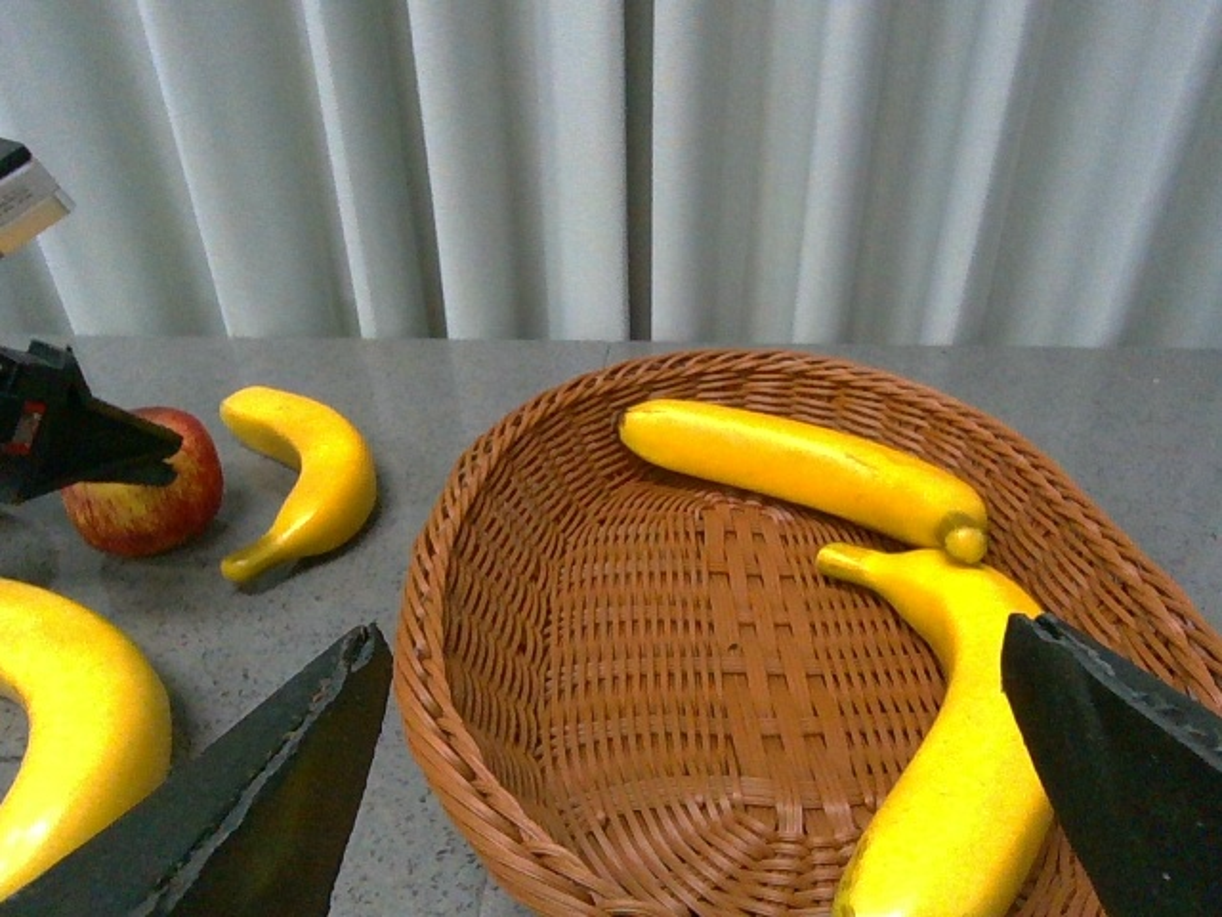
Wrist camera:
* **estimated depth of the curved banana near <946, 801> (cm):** 21
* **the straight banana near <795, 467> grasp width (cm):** 4
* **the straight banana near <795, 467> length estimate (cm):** 18
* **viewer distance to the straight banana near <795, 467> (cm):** 37
